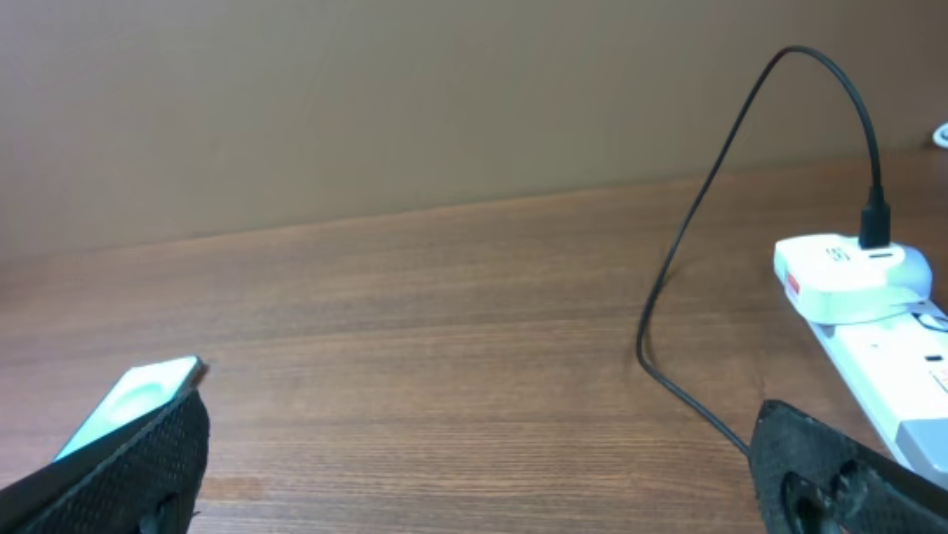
(1) How far do the fingertips need to slide left or right to match up with the white adapter at column 851, row 284? Tell me briefly.
Solution: Roughly 20.5 cm right.
(2) fingertips to the white adapter at column 851, row 284, forward component along the tool axis only? Tell me briefly.
Solution: Estimated 19.7 cm.
